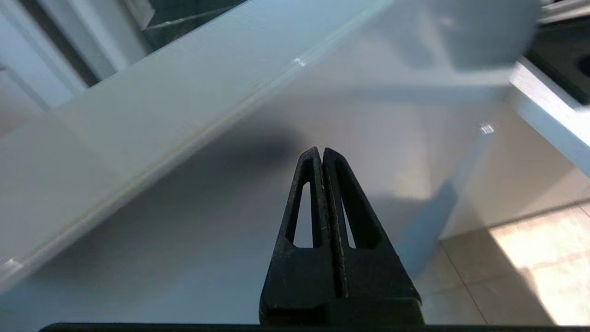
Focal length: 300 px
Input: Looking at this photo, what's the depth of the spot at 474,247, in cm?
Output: ~119.4 centimetres.
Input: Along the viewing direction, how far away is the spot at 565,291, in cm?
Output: ~105.8 centimetres.
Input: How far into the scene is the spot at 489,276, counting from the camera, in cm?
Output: ~112.2 centimetres.
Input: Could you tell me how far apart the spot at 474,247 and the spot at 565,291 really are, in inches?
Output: ~12.2 inches.
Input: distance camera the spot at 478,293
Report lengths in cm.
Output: ~109.1 centimetres.
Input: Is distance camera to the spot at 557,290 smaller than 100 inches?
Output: Yep.
